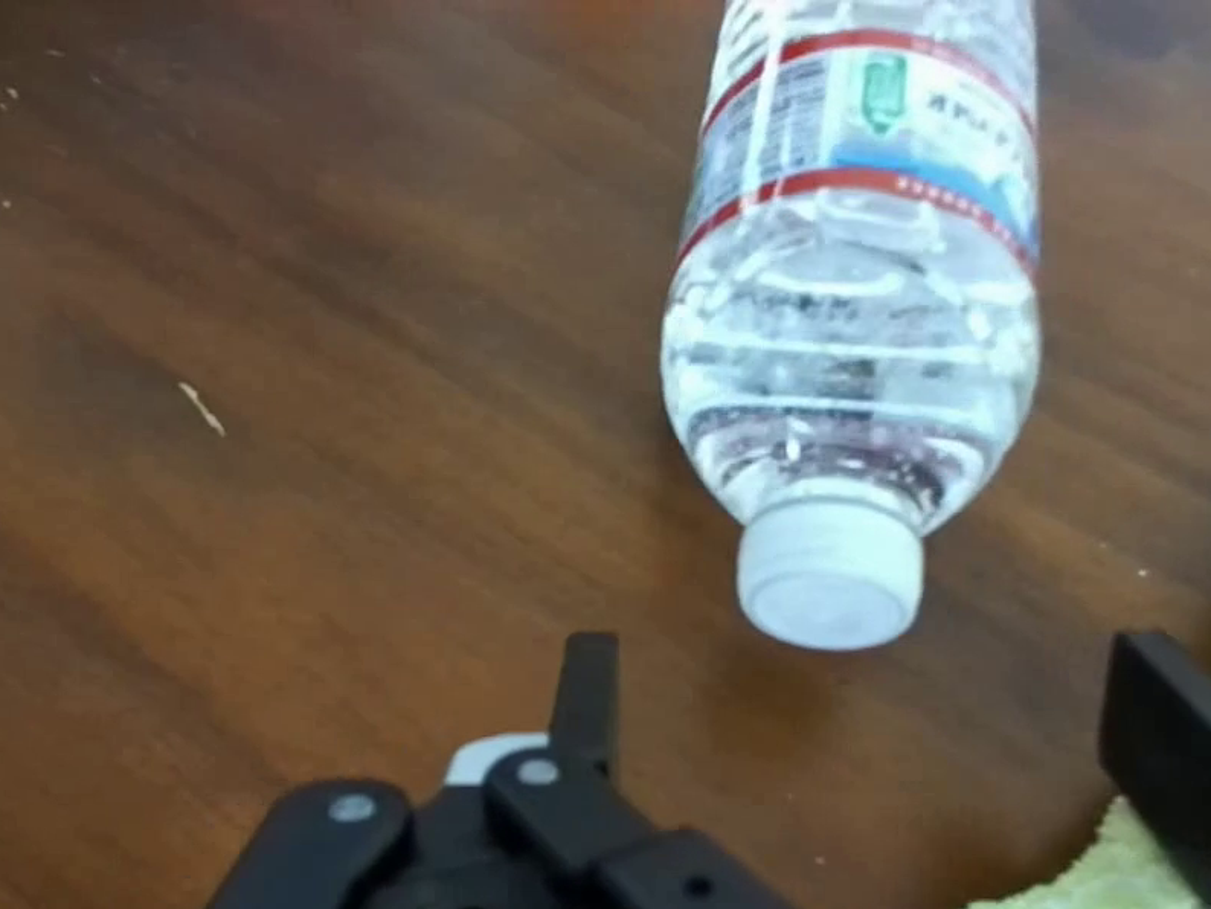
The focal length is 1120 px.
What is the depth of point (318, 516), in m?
0.21
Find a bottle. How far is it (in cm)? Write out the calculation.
Location: (854, 322)
Edges: (664, 324), (1037, 324)
Span in pixels = 1037 − 664 = 373 px
Physical span ≈ 5.7 cm
Depth = focal length × physical span / span in pixels = 1120 × 5.7 / 373 = 17.1 cm
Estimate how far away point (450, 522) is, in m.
0.21
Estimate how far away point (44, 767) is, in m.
0.18
